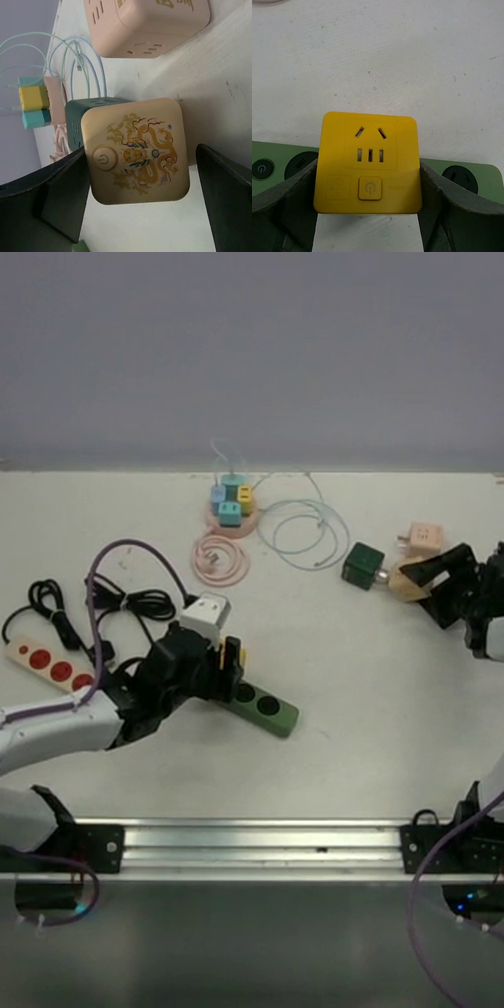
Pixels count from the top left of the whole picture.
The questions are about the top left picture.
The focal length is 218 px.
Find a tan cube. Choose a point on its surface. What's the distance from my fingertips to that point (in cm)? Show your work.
Where the fingertips would meet: at (145, 149), depth ≈ 14.9 cm
Tan cube: at (137, 125), depth ≈ 11.6 cm
Ahead = object depth − fingertip depth = 11.6 − 14.9 = -3.3 cm
Right of the fingertips ≈ -0.4 cm
Down from the fingertips ≈ -1.7 cm
Distance = √(ahead² + right² + down²) = √((-3.3)² + (-0.4)² + (-1.7)²) = 3.7 cm
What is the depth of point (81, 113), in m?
0.184
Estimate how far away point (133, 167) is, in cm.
11.7
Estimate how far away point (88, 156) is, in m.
0.120
